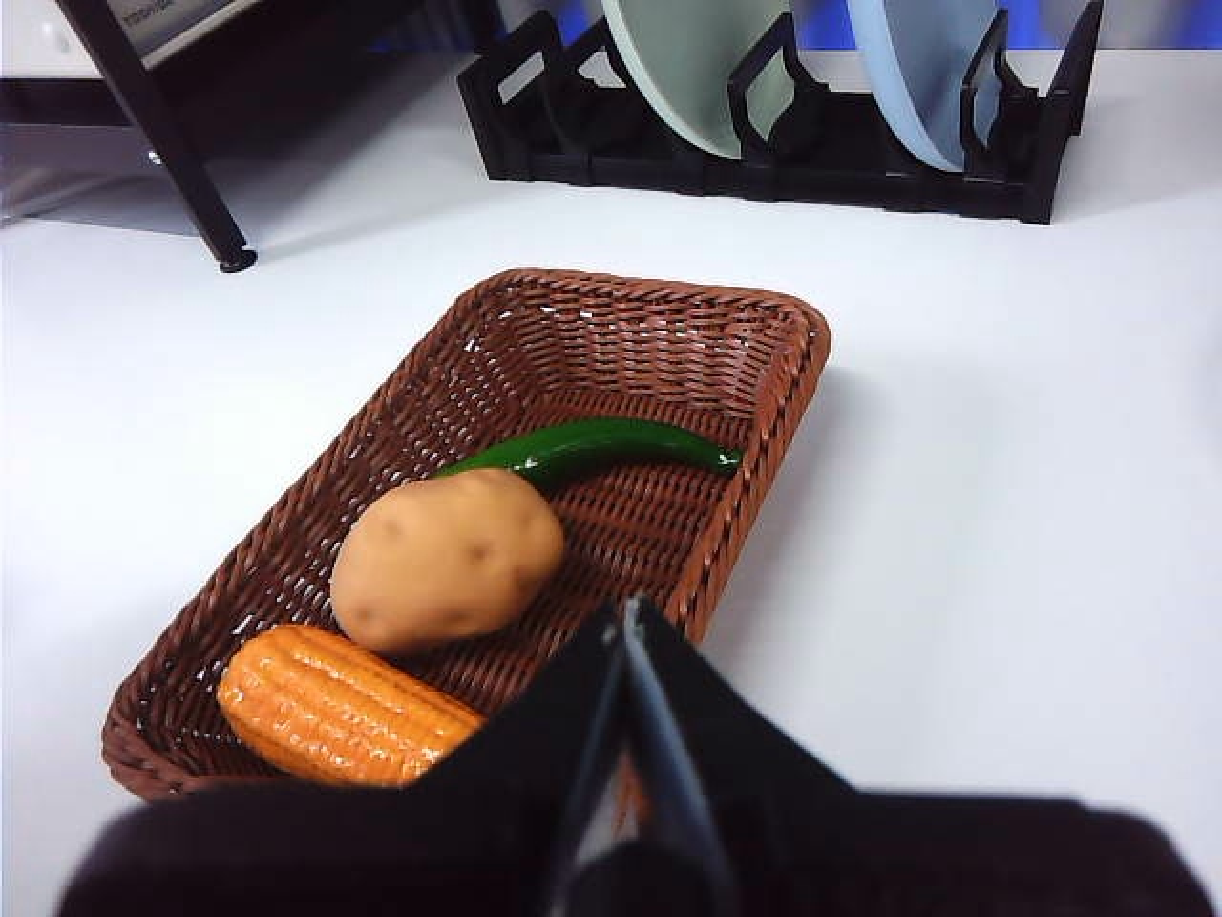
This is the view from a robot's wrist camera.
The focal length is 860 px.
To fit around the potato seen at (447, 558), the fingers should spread 6.1 centimeters.
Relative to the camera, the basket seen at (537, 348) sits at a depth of 45.6 centimeters.
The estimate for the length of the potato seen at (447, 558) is 8.8 centimeters.
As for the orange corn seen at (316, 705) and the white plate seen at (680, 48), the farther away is the white plate.
